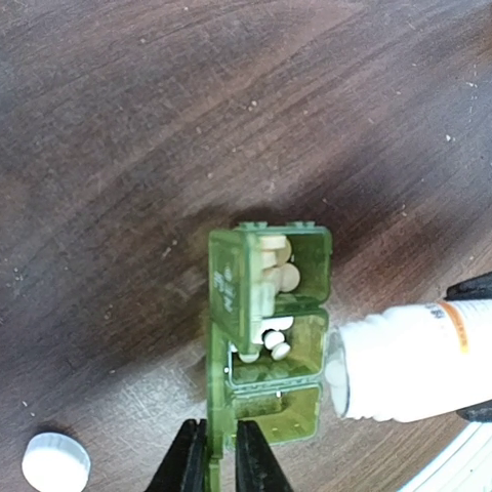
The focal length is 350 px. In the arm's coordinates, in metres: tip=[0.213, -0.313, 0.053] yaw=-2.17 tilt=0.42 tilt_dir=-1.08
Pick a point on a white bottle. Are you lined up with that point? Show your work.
White bottle: at (409, 363)
Going straight down, the gripper lands at: (218, 427)
Error right in the image ≈ 0.039 m
Error up in the image ≈ 0.029 m
Image right, in the arm's axes = (cos(yaw), sin(yaw)) = (cos(-2.17), sin(-2.17)) = (-0.564, -0.826)
Image up, in the arm's axes = (-sin(yaw), cos(yaw)) = (0.826, -0.564)
Move = error right × image right + error up × image up = 0.039 × (-0.564, -0.826) + 0.029 × (0.826, -0.564) = (0.002, -0.049) m
Goal = tip + move = (0.213, -0.313) + (0.002, -0.049) = (0.215, -0.362) m
Length of the move = √(0.002² + (-0.049)²) = 0.049 m
Lined up (within 0.02 m)? 0.049 ≥ 0.02, so no
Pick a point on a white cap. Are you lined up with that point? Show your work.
White cap: at (56, 461)
Going straight down, the gripper lands at: (218, 427)
Error right in the image ≈ -0.063 m
Error up in the image ≈ -0.033 m
Image right, in the arm's axes = (cos(yaw), sin(yaw)) = (cos(-2.17), sin(-2.17)) = (-0.564, -0.826)
Image up, in the arm's axes = (-sin(yaw), cos(yaw)) = (0.826, -0.564)
Move = error right × image right + error up × image up = -0.063 × (-0.564, -0.826) + (-0.033) × (0.826, -0.564) = (0.008, 0.071) m
Goal = tip + move = (0.213, -0.313) + (0.008, 0.071) = (0.221, -0.242) m
Length of the move = √(0.008² + 0.071²) = 0.071 m
Lined up (within 0.02 m)? 0.071 ≥ 0.02, so no
